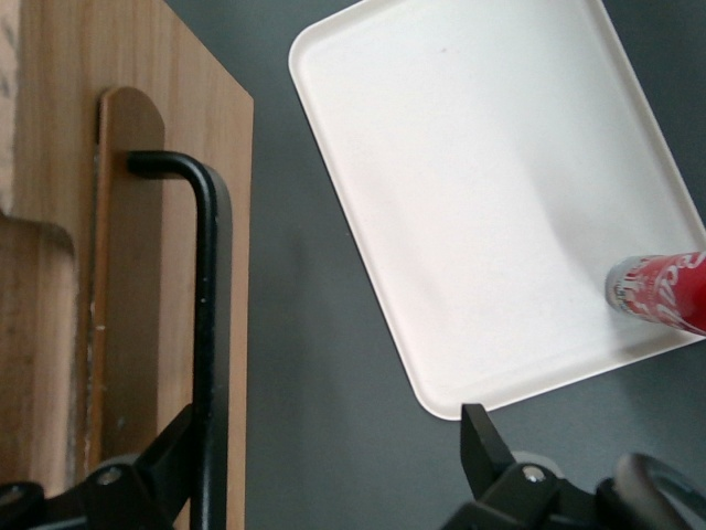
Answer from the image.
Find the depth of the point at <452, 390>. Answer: About 38.2 centimetres
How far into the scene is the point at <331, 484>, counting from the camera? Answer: About 40.2 centimetres
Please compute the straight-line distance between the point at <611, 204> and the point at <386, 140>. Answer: About 20.4 centimetres
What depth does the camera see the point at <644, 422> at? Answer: About 35.8 centimetres
